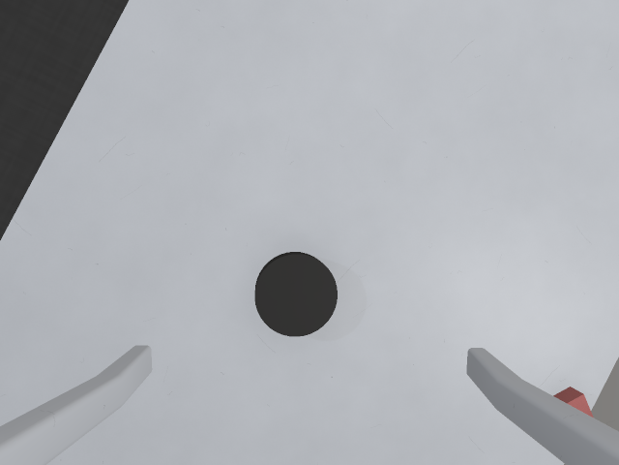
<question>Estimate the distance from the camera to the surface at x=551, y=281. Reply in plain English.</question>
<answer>About 30.9 centimetres from the camera.</answer>
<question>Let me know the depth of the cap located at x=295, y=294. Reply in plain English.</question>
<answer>Depth: 26.9 centimetres.</answer>
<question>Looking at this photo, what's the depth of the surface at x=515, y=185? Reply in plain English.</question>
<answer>About 30.2 centimetres from the camera.</answer>
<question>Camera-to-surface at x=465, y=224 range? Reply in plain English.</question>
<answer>I'd estimate 29.9 centimetres.</answer>
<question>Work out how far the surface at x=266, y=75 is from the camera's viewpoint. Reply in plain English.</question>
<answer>I'd say 27.7 centimetres.</answer>
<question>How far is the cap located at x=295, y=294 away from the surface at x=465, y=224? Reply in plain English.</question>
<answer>Around 13.4 centimetres.</answer>
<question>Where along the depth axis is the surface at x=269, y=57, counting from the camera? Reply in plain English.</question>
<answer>It's roughly 27.7 centimetres from the lens.</answer>
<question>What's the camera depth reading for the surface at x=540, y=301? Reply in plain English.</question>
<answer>Approximately 30.9 centimetres.</answer>
